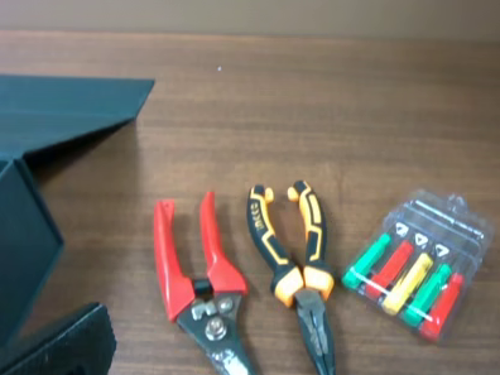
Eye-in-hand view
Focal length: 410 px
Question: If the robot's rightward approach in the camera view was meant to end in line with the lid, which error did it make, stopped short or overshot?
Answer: overshot

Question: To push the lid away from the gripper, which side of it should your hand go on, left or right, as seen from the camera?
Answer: right

